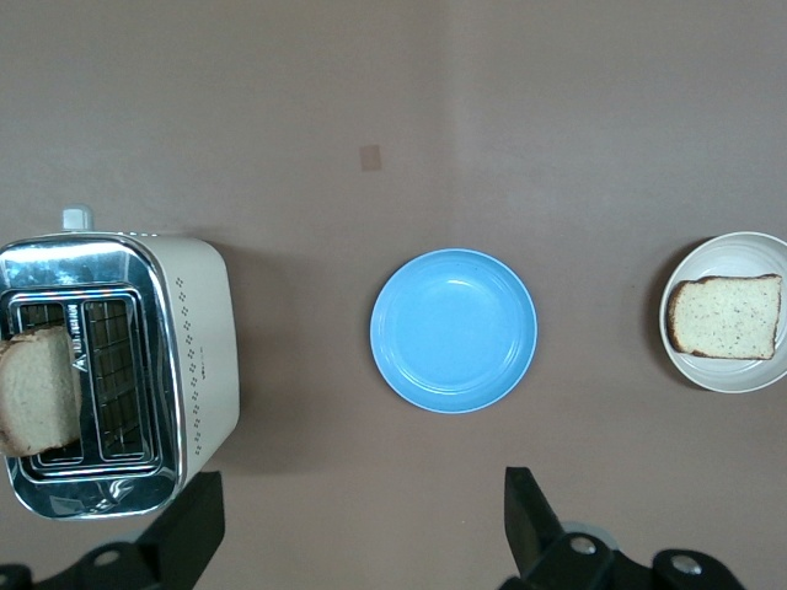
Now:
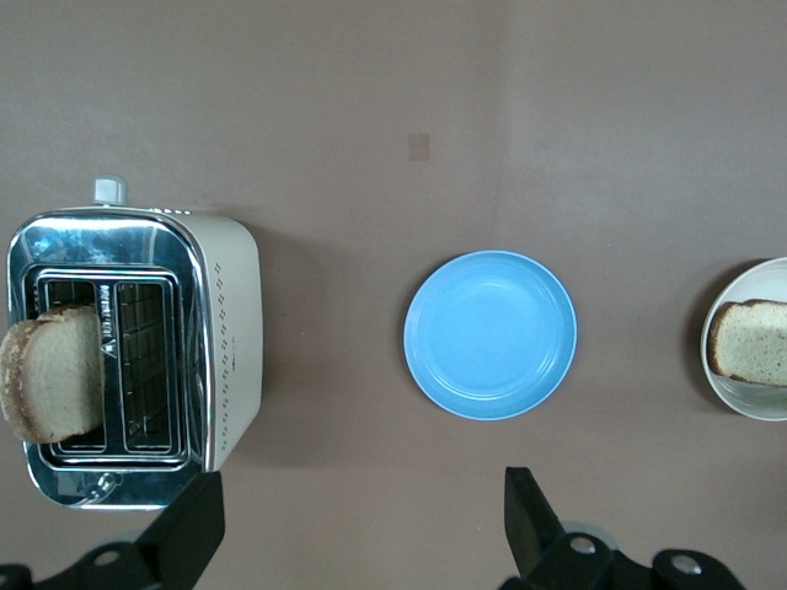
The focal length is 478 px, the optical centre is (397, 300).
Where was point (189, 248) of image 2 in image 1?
[149, 265]
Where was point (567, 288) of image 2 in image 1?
[525, 280]
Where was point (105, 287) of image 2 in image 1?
[73, 306]
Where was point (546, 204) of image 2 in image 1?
[497, 202]
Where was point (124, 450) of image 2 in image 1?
[101, 459]
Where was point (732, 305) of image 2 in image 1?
[685, 283]
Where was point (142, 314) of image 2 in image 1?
[113, 331]
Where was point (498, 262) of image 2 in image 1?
[455, 260]
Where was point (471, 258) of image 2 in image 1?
[428, 258]
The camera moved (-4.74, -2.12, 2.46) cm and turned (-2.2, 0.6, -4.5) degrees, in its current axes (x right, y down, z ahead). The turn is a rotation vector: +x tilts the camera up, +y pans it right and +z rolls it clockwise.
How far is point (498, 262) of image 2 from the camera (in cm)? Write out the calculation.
In image 1: (455, 260)
Lens distortion: small
Corrected for the turn = (455, 260) rotated by (2.2, -0.6, 4.5) degrees = (454, 246)
Parallax in x = 454 − 498 = -44 px
Pixels from centre = 454 − 397 = 57 px
Depth = (focal length × move right − pixels from centre × move ahead) ÷ parallax = (478 × (-4.74) − 57 × 2.46) ÷ (-44) = (-2265.72 − 140.22) ÷ (-44) = -2405.94 ÷ (-44) = 54.7 cm
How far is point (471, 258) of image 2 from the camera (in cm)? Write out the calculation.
In image 1: (428, 258)
Lens distortion: small
Corrected for the turn = (428, 258) rotated by (2.2, -0.6, 4.5) degrees = (427, 242)
Parallax in x = 427 − 471 = -44 px
Pixels from centre = 427 − 397 = 30 px
Depth = (focal length × move right − pixels from centre × move ahead) ÷ parallax = (478 × (-4.74) − 30 × 2.46) ÷ (-44) = (-2265.72 − 73.8) ÷ (-44) = -2339.52 ÷ (-44) = 53.2 cm
